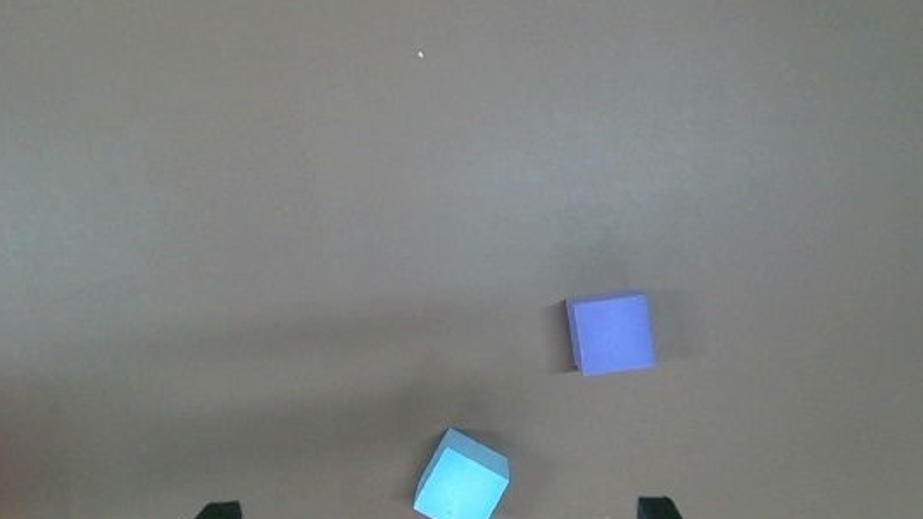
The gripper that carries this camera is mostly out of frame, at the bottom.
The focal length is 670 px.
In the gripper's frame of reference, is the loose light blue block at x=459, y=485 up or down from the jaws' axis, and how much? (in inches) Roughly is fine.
down: 6 in
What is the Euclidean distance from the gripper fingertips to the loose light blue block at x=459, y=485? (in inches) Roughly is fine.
about 16 in
